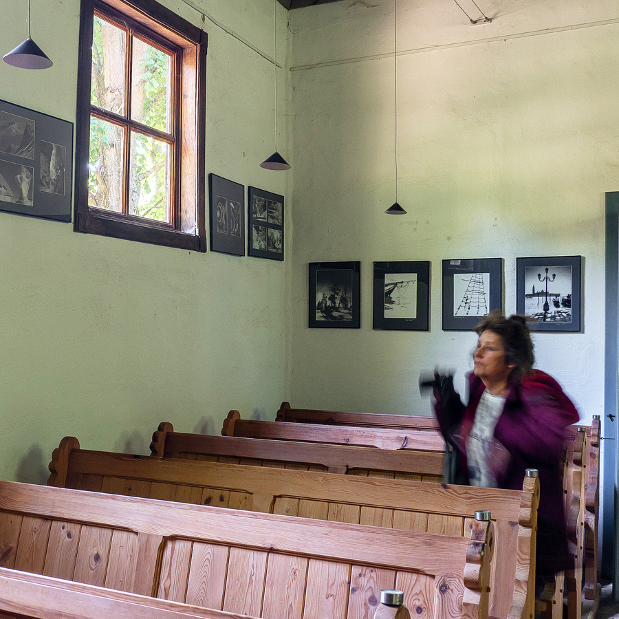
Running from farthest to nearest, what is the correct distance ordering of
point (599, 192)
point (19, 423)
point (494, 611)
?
1. point (599, 192)
2. point (19, 423)
3. point (494, 611)

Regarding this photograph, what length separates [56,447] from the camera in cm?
300

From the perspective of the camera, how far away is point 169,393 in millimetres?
3701

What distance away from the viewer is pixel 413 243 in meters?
4.57

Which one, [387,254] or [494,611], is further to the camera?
[387,254]

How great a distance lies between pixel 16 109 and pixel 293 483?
1864mm

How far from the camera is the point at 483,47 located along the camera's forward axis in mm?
4428

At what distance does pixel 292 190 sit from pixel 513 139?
1565 mm

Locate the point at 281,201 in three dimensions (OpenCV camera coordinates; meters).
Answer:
(-0.19, -0.76, 4.84)

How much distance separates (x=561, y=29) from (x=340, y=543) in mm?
3745

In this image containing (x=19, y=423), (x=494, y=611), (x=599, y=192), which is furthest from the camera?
(x=599, y=192)

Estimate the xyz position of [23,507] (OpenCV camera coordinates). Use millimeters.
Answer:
(-889, 617, 2151)

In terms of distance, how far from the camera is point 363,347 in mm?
4681

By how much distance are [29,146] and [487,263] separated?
2729mm

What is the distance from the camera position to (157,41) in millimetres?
3829

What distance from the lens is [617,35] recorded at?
13.4 feet

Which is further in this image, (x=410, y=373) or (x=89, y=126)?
(x=410, y=373)

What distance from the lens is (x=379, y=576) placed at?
1.63 metres

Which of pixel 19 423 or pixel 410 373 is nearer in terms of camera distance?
pixel 19 423

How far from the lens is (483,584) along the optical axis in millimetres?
1456

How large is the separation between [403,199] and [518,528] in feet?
9.81

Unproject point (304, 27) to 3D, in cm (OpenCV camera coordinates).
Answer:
(-4, -204, 499)

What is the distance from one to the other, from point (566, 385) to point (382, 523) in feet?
7.64
